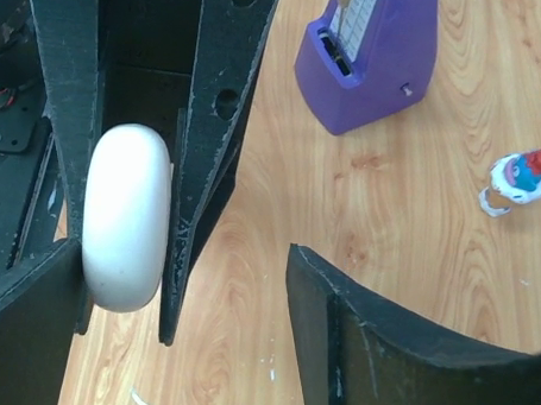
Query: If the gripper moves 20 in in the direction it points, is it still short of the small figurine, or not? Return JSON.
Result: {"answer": false}
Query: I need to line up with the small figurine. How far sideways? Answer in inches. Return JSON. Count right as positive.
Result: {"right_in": 9.8}
